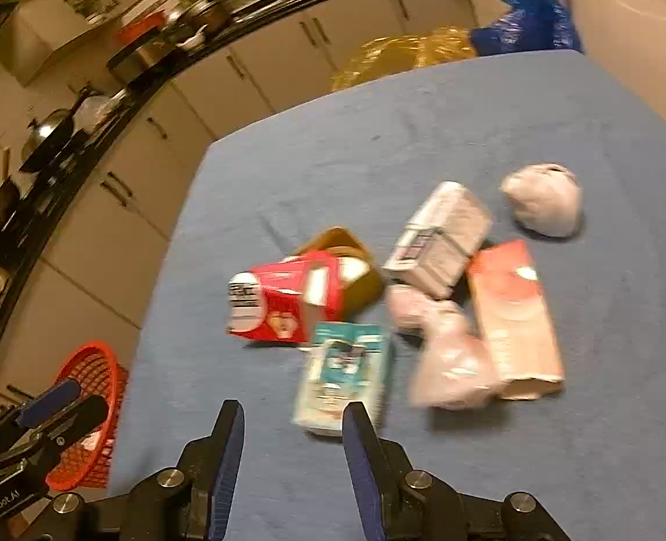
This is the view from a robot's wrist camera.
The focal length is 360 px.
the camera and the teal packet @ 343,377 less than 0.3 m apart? Yes
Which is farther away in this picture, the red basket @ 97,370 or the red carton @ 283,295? red basket
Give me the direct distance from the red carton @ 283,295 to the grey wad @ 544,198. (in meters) 0.215
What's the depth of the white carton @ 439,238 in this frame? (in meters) 0.234
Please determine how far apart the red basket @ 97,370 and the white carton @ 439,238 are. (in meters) 0.478
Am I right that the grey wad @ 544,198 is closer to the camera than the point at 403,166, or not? Yes
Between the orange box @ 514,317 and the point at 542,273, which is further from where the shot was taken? point at 542,273
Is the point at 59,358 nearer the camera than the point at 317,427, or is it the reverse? point at 317,427
